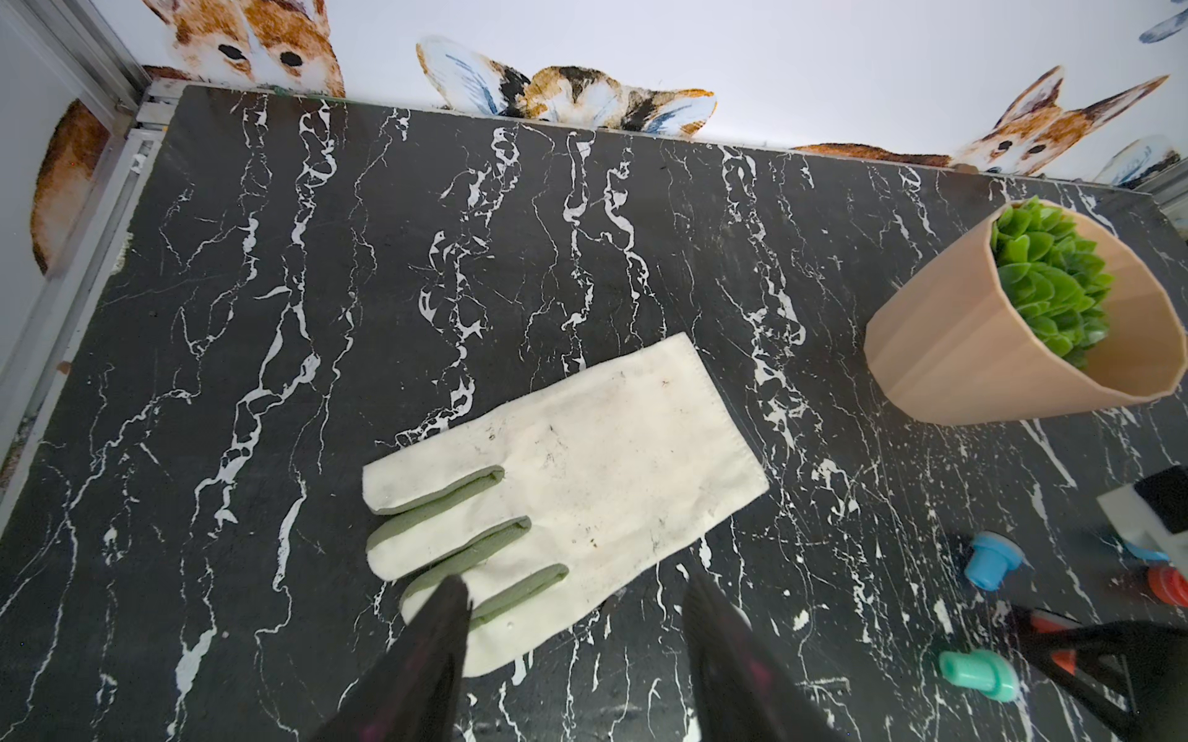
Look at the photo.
<question>Which side edge of the image is the flowerpot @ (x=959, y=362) not nearer to than the glove, left or right?
1: right
2: left</question>
<answer>2</answer>
<question>If a vertical line swept across the image from right to left, which would it hit last: the flowerpot or the glove?
1: the glove
2: the flowerpot</question>
<answer>1</answer>
<question>Printing this photo line by line beginning at the top, would the flowerpot start printing later than the glove?
1: yes
2: no</question>
<answer>2</answer>
<question>If this photo were turned upside down, which would then appear higher in it: the flowerpot or the glove?
1: the flowerpot
2: the glove</question>
<answer>2</answer>
